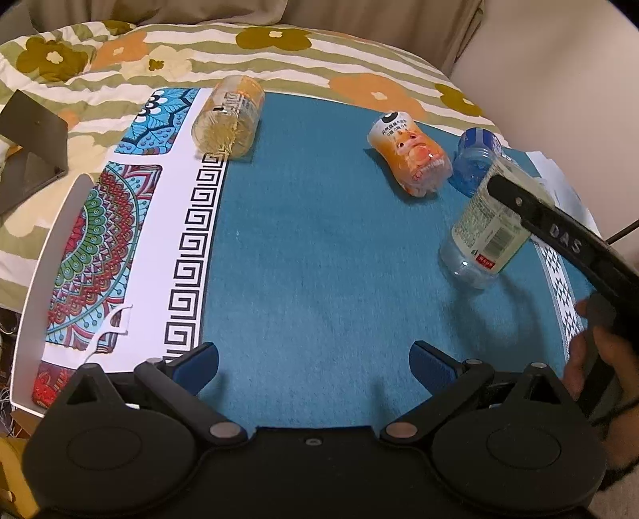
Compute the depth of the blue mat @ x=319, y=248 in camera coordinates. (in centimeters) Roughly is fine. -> 24 centimeters.
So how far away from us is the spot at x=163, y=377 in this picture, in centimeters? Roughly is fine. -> 8 centimeters.
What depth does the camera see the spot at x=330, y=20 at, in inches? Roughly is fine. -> 38 inches.
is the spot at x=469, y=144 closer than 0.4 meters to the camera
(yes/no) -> Yes.
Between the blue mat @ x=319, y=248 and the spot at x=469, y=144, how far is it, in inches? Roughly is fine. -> 9 inches.
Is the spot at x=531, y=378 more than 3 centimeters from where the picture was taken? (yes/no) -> Yes.
